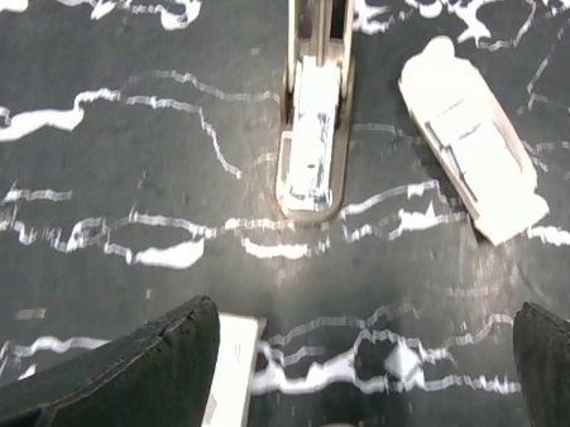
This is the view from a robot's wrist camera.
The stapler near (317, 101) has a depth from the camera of 8 inches.
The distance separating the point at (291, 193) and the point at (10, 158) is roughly 5 inches.
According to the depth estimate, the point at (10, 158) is 9 inches from the camera.
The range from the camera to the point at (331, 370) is 9 inches.
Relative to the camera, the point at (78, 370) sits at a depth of 4 inches.
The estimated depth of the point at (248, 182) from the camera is 9 inches.
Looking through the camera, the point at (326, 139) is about 8 inches away.
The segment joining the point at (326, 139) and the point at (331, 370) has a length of 4 inches.
